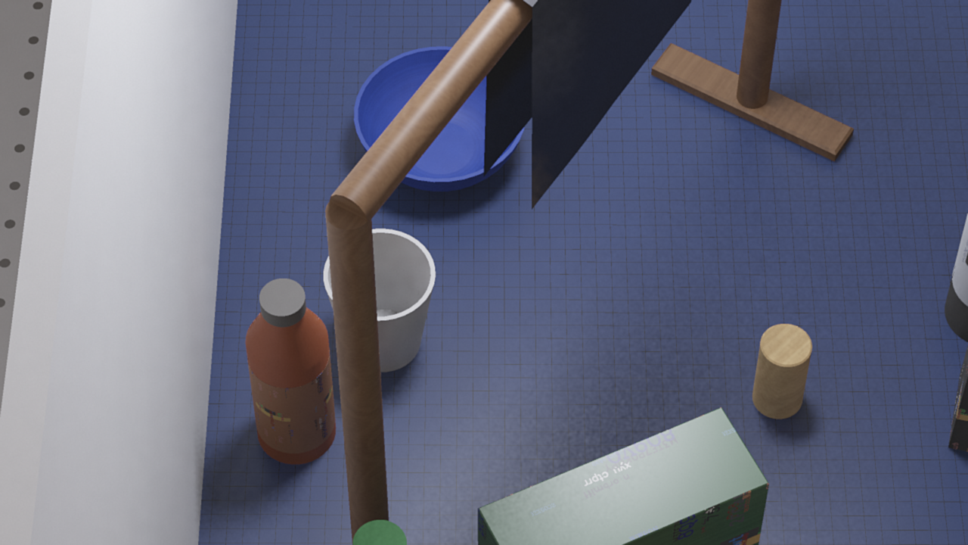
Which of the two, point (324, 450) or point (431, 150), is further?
point (431, 150)

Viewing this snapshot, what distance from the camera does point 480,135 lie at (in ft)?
6.64

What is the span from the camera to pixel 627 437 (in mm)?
1875

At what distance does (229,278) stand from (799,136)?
1.456 ft

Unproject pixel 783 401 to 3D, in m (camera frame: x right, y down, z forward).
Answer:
(0.210, 0.090, 1.864)

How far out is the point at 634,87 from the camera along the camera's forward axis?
6.747 ft

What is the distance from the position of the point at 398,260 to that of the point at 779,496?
1.034 ft

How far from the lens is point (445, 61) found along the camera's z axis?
1.45m

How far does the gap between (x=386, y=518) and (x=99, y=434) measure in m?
0.34

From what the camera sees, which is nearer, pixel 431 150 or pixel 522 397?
pixel 522 397

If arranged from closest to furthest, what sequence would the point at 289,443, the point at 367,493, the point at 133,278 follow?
1. the point at 133,278
2. the point at 367,493
3. the point at 289,443

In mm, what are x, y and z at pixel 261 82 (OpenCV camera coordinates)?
(-172, -147, 2059)

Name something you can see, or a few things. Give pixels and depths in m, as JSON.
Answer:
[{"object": "bottle", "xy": [290, 376], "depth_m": 1.770}]

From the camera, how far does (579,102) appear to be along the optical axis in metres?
1.61

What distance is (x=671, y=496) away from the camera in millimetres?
1578

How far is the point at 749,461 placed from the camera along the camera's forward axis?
62.68 inches

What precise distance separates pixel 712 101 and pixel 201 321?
45.2 cm

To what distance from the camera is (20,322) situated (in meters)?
1.22
